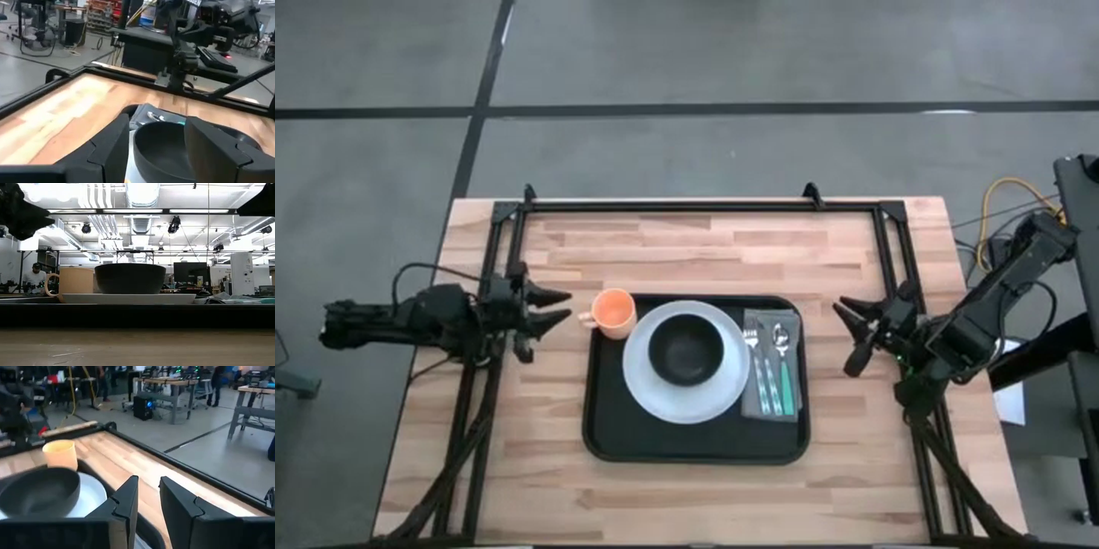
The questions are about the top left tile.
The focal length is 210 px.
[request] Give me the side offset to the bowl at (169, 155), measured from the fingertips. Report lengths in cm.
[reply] 4.8 centimeters right
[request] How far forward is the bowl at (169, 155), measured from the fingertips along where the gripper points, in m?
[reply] 0.239 meters
